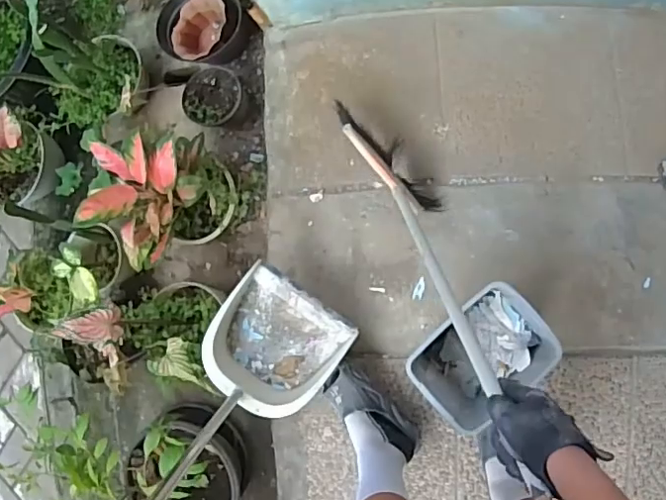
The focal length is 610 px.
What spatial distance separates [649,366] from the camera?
1188 mm

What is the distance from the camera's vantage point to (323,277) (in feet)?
4.421

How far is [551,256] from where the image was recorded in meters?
1.259

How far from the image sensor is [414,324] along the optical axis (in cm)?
130.5

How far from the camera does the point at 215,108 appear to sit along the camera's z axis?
1.424 m

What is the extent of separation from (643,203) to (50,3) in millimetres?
1815

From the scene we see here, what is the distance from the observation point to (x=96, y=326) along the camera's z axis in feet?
3.678

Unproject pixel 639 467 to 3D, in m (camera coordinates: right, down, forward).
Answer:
(0.693, 0.463, 1.182)

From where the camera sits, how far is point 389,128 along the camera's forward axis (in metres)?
1.365

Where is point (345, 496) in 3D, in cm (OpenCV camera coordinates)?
(2.6, 56.0, 131.3)

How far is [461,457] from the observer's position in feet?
4.212

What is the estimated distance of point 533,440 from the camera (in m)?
0.523

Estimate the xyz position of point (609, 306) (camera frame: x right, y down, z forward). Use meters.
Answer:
(0.597, 0.104, 1.221)
